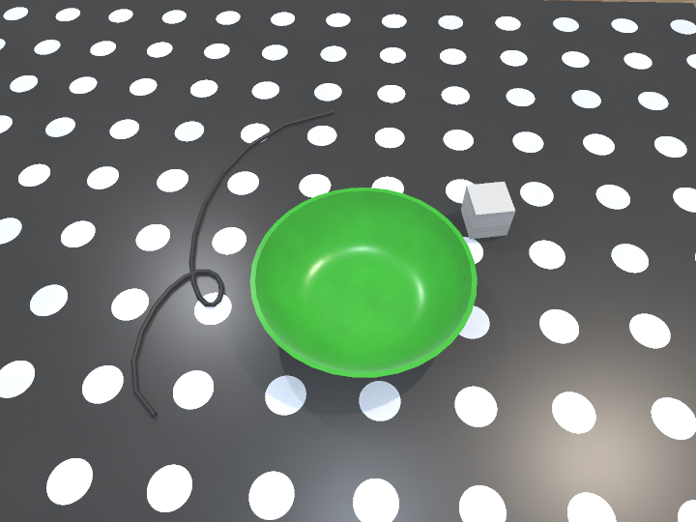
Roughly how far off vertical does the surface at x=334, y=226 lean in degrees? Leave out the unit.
44
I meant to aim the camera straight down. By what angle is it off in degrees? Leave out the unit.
35
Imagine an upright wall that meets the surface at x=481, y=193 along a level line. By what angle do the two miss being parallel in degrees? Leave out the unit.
90
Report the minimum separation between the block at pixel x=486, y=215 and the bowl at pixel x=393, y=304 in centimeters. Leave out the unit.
2.3
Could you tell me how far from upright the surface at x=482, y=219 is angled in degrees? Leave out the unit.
0
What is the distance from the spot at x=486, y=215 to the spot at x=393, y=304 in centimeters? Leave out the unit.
8.6
